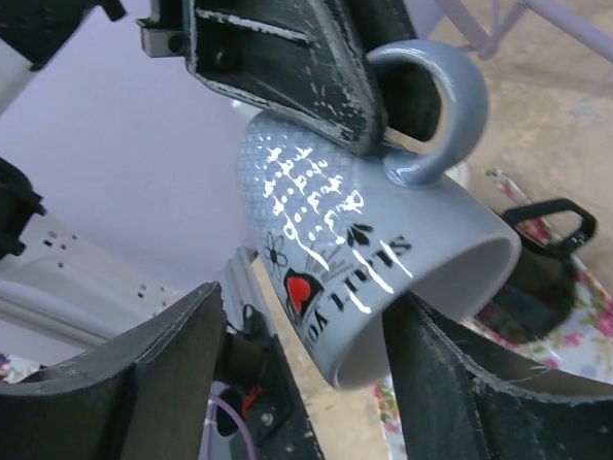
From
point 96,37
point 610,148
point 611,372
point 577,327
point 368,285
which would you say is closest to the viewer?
point 368,285

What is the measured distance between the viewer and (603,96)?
0.409 metres

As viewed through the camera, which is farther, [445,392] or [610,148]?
[610,148]

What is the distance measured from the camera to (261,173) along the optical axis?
0.143 m

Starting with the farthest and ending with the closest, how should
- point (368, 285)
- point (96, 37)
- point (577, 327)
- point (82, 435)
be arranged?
point (96, 37)
point (577, 327)
point (368, 285)
point (82, 435)

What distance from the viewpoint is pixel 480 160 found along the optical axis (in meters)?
0.489

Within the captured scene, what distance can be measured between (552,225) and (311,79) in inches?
12.89

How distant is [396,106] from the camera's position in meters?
0.130

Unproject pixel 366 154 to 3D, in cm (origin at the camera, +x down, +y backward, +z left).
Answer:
(-2.1, -12.6, -1.7)

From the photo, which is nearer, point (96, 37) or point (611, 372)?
point (611, 372)

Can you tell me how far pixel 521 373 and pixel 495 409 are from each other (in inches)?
0.60

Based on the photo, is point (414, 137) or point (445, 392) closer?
point (445, 392)

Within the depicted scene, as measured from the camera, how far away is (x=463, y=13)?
0.470 metres

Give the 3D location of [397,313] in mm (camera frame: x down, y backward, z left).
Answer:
(23, -125, -25)

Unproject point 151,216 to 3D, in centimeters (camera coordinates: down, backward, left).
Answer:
(-2.4, -76.9, 26.7)

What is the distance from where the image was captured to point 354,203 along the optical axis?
0.121 m

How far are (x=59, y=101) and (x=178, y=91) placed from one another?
0.563ft

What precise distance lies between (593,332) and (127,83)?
654 millimetres

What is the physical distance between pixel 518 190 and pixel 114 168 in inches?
23.24

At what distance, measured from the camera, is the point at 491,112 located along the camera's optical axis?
0.509 meters

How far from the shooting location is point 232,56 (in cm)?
15.5

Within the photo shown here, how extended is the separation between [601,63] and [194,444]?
1.619 ft

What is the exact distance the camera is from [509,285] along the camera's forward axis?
304mm
